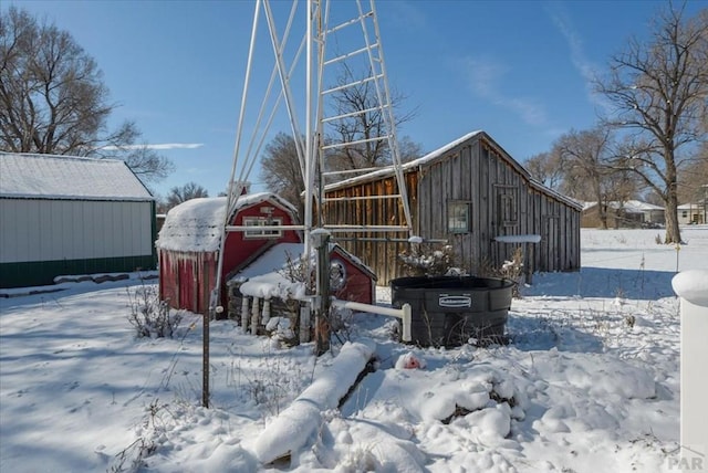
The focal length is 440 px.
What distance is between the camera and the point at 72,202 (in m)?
13.1

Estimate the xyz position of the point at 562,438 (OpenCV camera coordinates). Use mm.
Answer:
(1411, 1366, 2945)

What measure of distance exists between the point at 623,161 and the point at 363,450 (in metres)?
25.6

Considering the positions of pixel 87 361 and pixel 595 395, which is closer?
pixel 595 395

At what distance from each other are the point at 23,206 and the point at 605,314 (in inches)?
572

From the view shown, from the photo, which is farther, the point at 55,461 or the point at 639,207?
the point at 639,207

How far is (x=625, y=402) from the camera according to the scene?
130 inches

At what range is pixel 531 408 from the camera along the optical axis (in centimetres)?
331

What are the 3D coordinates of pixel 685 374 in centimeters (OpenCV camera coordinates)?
(164, 68, 215)

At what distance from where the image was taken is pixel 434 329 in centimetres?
515

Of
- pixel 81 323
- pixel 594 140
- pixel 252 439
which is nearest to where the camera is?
pixel 252 439

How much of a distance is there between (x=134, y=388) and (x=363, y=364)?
2.41m

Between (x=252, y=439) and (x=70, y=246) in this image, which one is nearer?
(x=252, y=439)

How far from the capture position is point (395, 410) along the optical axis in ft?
11.0

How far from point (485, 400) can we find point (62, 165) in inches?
629

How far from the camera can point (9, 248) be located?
12.1 meters

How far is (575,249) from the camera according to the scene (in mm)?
13930

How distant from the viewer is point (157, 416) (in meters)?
3.62

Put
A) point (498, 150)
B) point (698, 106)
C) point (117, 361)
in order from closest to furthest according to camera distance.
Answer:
point (117, 361)
point (498, 150)
point (698, 106)

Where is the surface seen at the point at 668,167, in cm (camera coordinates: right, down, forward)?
(1617, -355, 2236)

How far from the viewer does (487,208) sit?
39.8 feet

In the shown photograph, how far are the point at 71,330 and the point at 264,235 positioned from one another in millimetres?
3580

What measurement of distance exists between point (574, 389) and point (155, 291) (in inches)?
366
